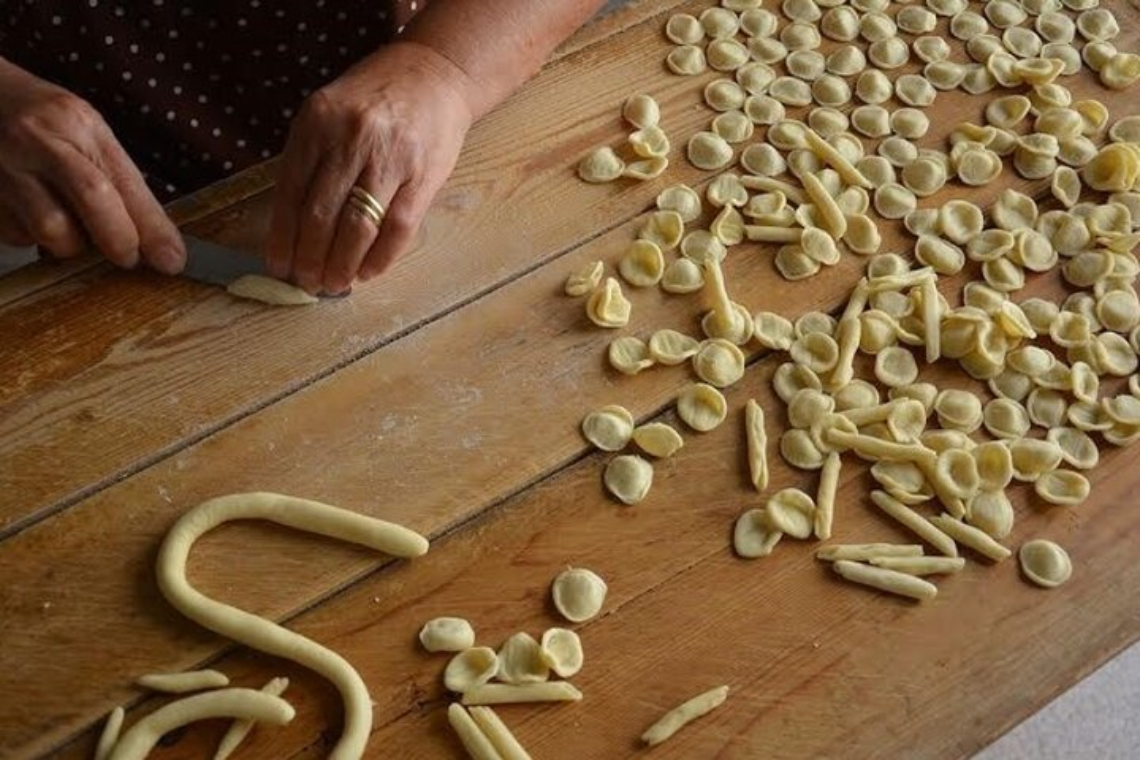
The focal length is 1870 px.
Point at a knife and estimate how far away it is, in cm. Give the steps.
Position in the image: (224, 263)
Edges: (187, 255), (350, 292)
Size in the image = sqrt((350 - 187)**2 + (292 - 255)**2) = 167 px
Real size ~ 9.5 cm
Distance from the camera = focal length * real size / size in the image = 1870 * 9.5 / 167 = 106.4 cm
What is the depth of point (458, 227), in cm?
109.7
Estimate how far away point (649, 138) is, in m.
1.134
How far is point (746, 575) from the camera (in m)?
0.984
